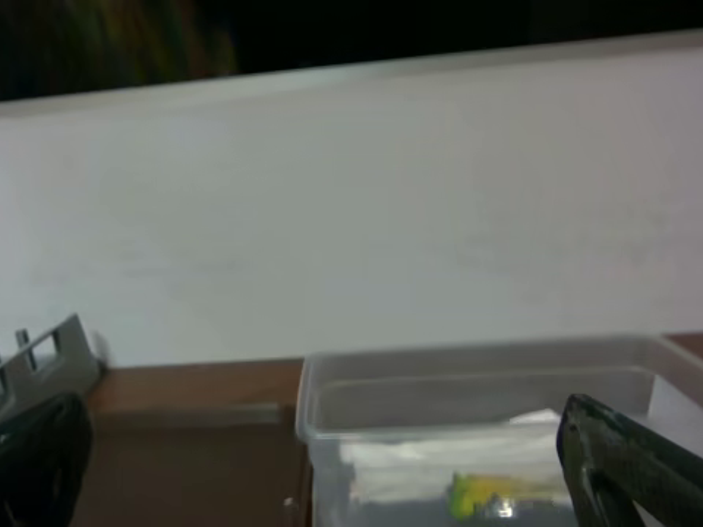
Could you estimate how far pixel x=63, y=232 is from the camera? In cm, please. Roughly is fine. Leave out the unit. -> 60
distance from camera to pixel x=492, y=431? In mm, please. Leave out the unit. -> 424
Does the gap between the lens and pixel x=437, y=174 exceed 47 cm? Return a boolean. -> True
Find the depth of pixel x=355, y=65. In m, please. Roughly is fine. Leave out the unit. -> 0.57
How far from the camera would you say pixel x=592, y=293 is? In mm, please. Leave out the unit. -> 648
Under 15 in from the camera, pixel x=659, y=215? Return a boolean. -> False
